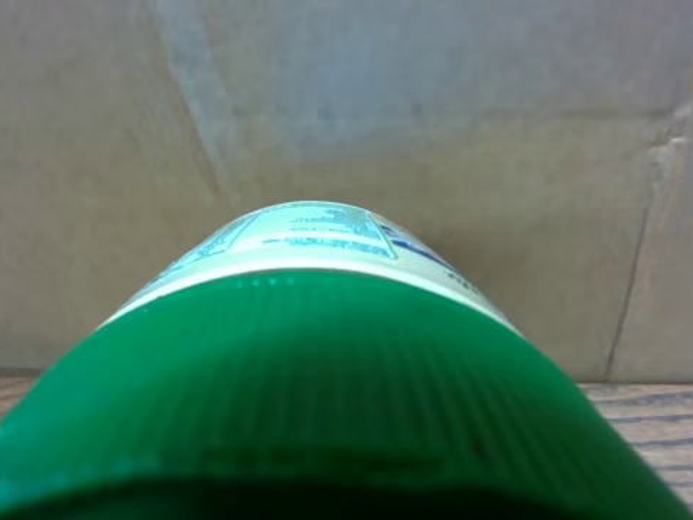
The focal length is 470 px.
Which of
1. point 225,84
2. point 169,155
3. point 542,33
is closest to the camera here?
point 542,33

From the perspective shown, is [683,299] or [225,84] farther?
[683,299]

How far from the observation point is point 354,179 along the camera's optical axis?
0.163 meters

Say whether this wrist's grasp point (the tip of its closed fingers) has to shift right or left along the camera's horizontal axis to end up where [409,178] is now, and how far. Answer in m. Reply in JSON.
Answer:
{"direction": "right", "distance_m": 0.028}

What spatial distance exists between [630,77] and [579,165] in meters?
0.028

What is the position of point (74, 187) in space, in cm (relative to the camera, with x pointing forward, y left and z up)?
(18.3, 11.1, 3.0)

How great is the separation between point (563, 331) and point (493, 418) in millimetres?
155

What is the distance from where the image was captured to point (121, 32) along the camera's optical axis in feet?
0.458

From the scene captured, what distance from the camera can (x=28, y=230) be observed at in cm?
20.3

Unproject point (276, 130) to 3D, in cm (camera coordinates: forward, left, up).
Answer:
(15.4, 2.3, 4.3)

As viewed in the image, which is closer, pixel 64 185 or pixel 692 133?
pixel 692 133

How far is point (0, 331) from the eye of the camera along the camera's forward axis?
0.860 feet

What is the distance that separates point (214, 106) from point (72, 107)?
5.4 cm

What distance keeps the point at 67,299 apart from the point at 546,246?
0.225 m

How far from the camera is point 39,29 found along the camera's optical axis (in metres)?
0.142

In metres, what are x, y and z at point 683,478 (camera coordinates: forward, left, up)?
(0.178, -0.122, -0.079)

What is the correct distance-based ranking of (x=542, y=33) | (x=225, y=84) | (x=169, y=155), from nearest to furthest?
1. (x=542, y=33)
2. (x=225, y=84)
3. (x=169, y=155)

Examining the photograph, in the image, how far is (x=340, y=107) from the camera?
147mm

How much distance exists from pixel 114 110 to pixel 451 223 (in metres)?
0.125

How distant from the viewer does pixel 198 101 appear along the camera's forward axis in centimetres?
15.1

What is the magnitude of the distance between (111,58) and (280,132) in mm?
59

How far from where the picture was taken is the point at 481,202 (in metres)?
0.162

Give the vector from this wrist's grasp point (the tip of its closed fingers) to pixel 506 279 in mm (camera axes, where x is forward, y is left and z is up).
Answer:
(87, -67, 27)

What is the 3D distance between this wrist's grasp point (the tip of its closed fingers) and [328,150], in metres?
0.094

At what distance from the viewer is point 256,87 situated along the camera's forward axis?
146 mm

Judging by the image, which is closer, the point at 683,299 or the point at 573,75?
the point at 573,75

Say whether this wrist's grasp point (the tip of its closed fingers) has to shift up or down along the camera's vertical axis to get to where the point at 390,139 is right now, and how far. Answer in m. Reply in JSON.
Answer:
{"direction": "up", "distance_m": 0.073}
